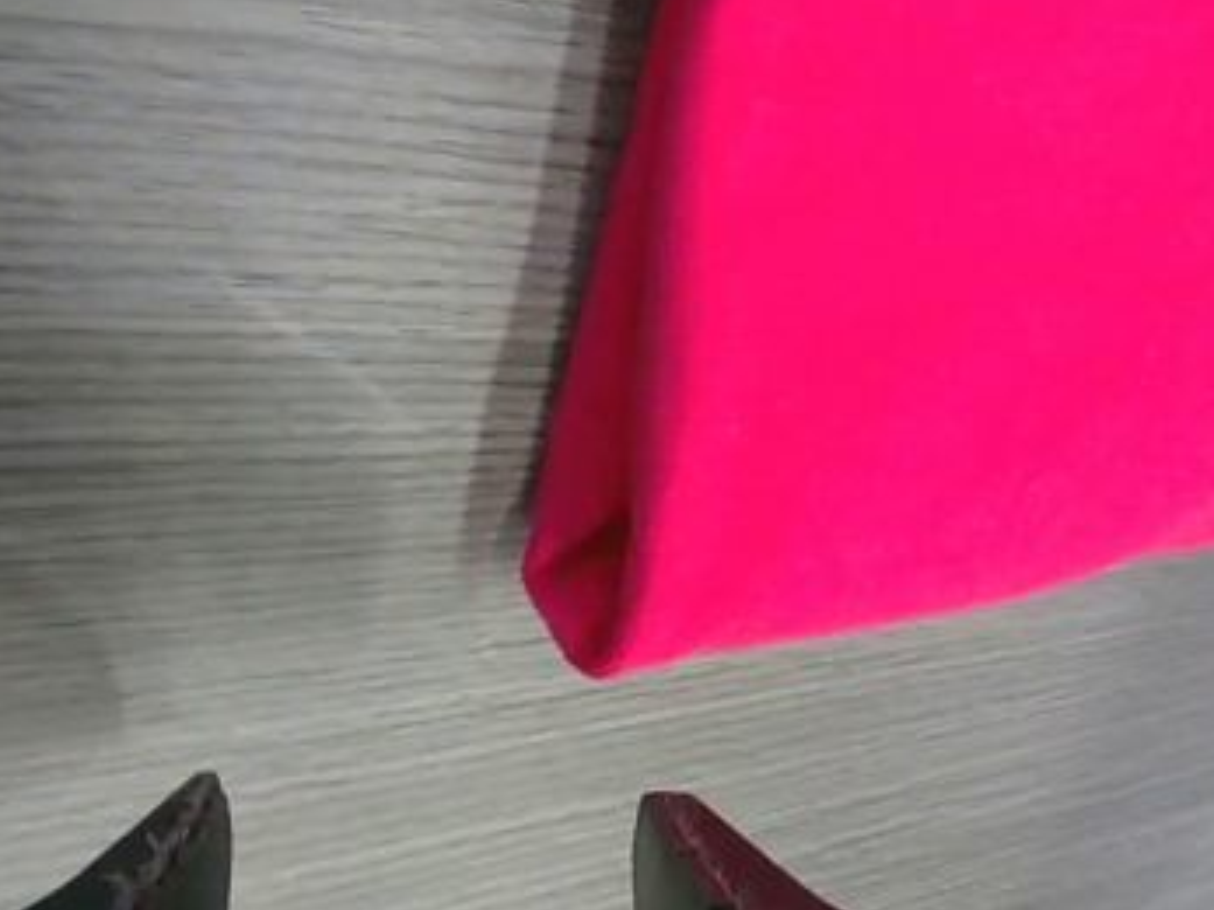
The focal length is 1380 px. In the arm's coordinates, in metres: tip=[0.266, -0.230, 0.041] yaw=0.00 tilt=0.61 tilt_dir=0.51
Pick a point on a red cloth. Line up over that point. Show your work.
Red cloth: pixel (1086, 138)
Spot straight below the gripper: (319, 679)
Error right in the picture ~ 0.104 m
Error up in the picture ~ 0.056 m
Picture right, in the arm's axes = (cos(yaw), sin(yaw)) = (cos(0.00), sin(0.00)) = (1.000, 0.000)
Picture up, in the arm's axes = (-sin(yaw), cos(yaw)) = (0.000, 1.000)
Move = error right * picture right + error up * picture up = 0.104 * (1.000, 0.000) + 0.056 * (0.000, 1.000) = (0.104, 0.056) m
Target = tip + move = (0.266, -0.230) + (0.104, 0.056) = (0.370, -0.174) m
Length of the move = sqrt(0.104**2 + 0.056**2) = 0.118 m
Lined up before moving (within 0.02 m)? 0.118 >= 0.02, so no
